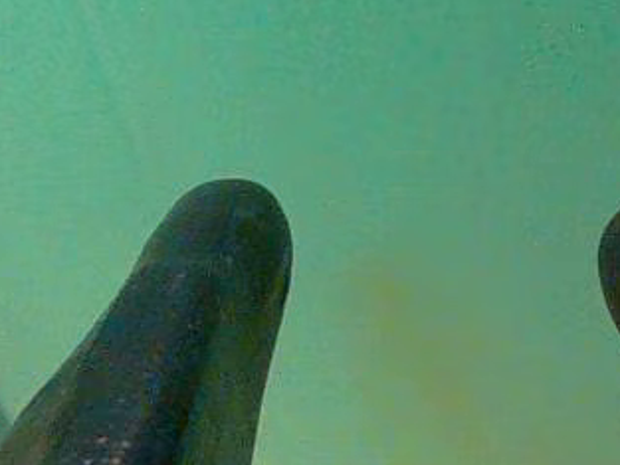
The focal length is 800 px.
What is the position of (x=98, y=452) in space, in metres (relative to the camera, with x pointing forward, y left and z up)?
(0.061, 0.015, -0.016)

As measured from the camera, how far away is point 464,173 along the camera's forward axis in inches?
4.97

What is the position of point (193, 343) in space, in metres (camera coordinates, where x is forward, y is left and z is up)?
(0.069, 0.010, -0.009)

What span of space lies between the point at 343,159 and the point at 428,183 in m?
0.01

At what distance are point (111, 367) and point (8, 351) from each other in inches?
5.78

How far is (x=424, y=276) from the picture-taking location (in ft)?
0.46

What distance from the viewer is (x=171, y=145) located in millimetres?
147

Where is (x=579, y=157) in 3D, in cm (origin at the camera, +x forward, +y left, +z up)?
(11.3, -3.9, 1.1)

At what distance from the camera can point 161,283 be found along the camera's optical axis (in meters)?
0.07

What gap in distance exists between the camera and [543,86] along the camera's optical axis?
112mm

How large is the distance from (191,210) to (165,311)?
26mm

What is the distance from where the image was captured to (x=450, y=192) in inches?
5.09

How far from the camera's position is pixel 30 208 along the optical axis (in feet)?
0.56

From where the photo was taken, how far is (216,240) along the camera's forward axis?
0.09 metres

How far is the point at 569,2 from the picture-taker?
10.5 centimetres

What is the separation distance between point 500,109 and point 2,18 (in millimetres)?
90
